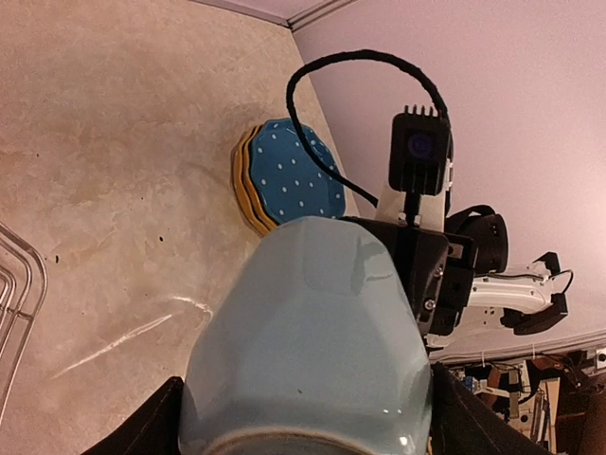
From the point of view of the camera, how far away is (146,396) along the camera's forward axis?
0.276 m

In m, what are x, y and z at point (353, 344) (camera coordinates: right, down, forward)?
(0.013, 0.030, 0.082)

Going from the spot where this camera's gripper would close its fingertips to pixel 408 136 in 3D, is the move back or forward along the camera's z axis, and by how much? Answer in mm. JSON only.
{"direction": "forward", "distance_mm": 88}

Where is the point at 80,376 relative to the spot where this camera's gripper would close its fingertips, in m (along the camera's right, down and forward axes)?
(-0.197, 0.080, 0.134)

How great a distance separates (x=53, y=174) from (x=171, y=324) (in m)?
0.193

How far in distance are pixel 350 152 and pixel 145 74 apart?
55.9 cm

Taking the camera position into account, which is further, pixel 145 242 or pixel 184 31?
pixel 184 31

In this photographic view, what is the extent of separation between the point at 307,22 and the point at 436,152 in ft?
2.410

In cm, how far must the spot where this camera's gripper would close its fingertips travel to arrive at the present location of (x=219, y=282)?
31.7

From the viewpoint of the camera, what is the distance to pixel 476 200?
2.304 feet

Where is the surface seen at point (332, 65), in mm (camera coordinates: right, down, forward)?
(71, -401, 762)

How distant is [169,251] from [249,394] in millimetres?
306

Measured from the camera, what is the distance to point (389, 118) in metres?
0.743

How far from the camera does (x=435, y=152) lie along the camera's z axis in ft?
0.597

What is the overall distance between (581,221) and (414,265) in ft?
2.325

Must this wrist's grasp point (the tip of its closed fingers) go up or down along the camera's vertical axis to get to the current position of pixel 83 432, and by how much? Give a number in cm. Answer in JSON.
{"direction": "down", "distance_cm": 12.9}

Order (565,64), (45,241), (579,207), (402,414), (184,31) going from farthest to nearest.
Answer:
(579,207) → (565,64) → (184,31) → (45,241) → (402,414)

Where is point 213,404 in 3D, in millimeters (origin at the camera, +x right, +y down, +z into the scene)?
(-21, 41, 70)

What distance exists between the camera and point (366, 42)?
27.78 inches

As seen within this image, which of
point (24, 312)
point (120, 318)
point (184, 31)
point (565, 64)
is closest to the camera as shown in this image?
point (24, 312)

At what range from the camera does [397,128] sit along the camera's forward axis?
18.3 centimetres

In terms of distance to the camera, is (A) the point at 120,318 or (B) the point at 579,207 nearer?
(A) the point at 120,318

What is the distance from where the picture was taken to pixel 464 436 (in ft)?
0.215

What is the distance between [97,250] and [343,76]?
691mm

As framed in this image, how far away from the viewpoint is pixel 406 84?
698mm

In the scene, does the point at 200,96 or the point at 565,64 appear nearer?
the point at 200,96

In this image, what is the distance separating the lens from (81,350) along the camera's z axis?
0.237 m
